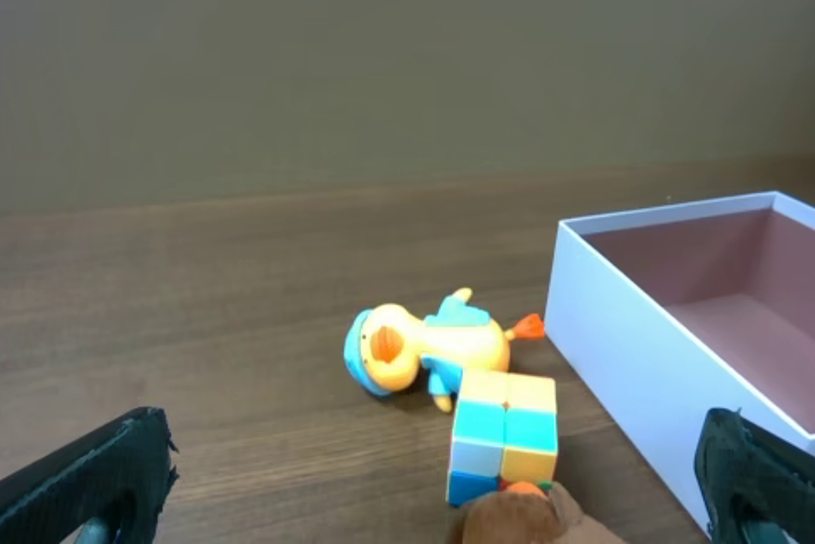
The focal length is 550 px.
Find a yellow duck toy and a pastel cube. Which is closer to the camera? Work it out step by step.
Yellow duck toy: at (453, 341), depth ≈ 32.7 cm
Pastel cube: at (531, 390), depth ≈ 28.5 cm
Compare the depths: 28.5 < 32.7
Closer to the camera: pastel cube
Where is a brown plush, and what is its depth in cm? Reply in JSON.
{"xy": [509, 517], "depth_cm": 20.8}
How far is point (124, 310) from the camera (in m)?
0.415
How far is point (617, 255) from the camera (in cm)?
38.6
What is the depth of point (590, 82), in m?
0.644
